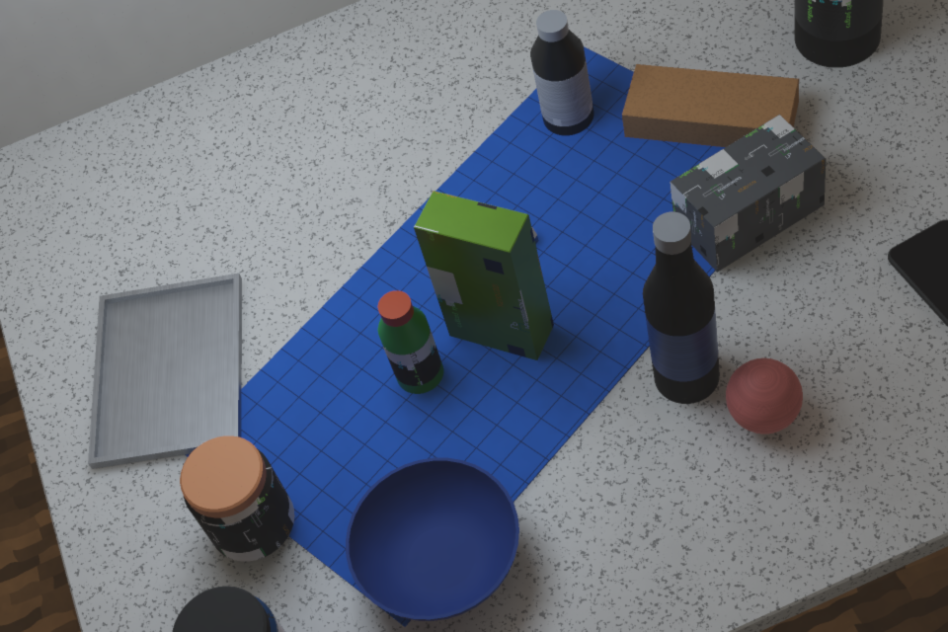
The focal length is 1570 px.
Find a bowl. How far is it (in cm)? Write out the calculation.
Pixel: (433, 539)
Endpoints: (346, 539), (517, 539)
Apparent span = 517 - 346 = 171 px
Real span: about 14.8 cm
Distance from the camera = focal length * real span / apparent span = 1570 * 14.8 / 171 = 135.9 cm
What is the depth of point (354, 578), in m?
1.324
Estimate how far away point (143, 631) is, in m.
1.386
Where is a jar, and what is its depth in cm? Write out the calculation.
Pixel: (237, 498)
Endpoints: (201, 444), (273, 552)
Apparent span = sqrt((273 - 201)^2 + (552 - 444)^2) = 130 px
Real span: about 11.9 cm
Distance from the camera = focal length * real span / apparent span = 1570 * 11.9 / 130 = 143.7 cm
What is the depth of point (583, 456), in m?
1.409
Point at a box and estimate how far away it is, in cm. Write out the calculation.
Pixel: (750, 192)
Endpoints: (725, 148), (778, 233)
Apparent span = sqrt((778 - 725)^2 + (233 - 148)^2) = 100 px
Real span: about 9.8 cm
Distance from the camera = focal length * real span / apparent span = 1570 * 9.8 / 100 = 153.9 cm
